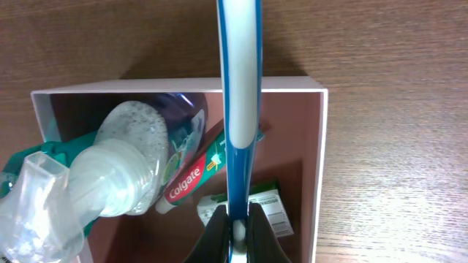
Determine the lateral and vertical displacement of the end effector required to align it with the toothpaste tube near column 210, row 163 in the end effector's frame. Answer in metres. Left by 0.022 metres, then down by 0.055 metres.
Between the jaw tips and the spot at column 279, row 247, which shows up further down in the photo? The spot at column 279, row 247.
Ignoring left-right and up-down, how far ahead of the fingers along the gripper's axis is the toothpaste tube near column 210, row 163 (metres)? About 0.127 metres.
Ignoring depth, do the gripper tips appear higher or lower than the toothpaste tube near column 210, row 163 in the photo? Lower.
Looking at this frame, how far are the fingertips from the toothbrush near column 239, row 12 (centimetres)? About 7.4 centimetres.
